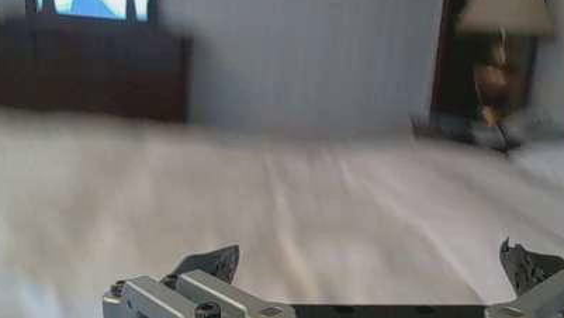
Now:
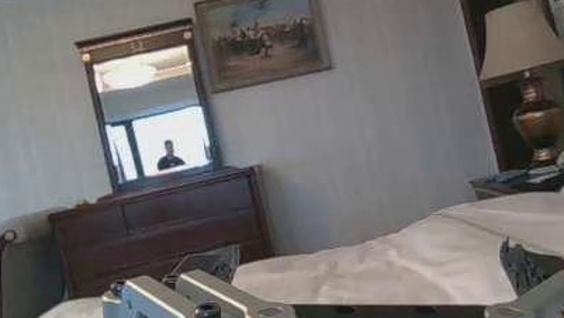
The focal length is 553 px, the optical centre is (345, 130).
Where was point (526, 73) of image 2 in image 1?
[502, 31]
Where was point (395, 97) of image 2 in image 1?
[355, 6]
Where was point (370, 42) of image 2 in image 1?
out of view
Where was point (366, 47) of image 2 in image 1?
out of view
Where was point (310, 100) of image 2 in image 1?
out of view
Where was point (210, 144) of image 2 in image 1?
out of view
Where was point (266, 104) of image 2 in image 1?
out of view
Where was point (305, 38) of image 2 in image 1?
out of view
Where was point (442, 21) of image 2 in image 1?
out of view
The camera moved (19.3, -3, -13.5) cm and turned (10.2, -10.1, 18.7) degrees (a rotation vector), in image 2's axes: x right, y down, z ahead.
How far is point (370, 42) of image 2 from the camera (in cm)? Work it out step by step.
Same point in image 1: out of view, so can't triangulate
Depth ~ 378.2 cm
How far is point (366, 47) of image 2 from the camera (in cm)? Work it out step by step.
Same point in image 1: out of view, so can't triangulate
Depth ~ 377.8 cm
